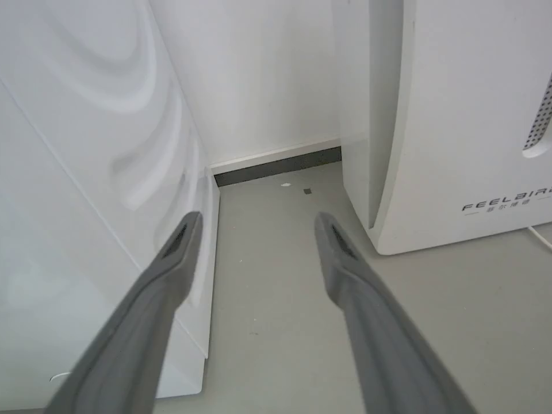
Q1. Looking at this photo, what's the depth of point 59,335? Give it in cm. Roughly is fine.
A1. 24 cm

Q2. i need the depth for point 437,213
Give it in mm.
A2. 441 mm

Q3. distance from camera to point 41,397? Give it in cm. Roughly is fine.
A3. 34 cm

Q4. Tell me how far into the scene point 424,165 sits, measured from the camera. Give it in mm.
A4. 374 mm

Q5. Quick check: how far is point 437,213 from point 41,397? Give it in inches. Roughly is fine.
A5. 24 in

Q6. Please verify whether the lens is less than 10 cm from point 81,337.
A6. nope

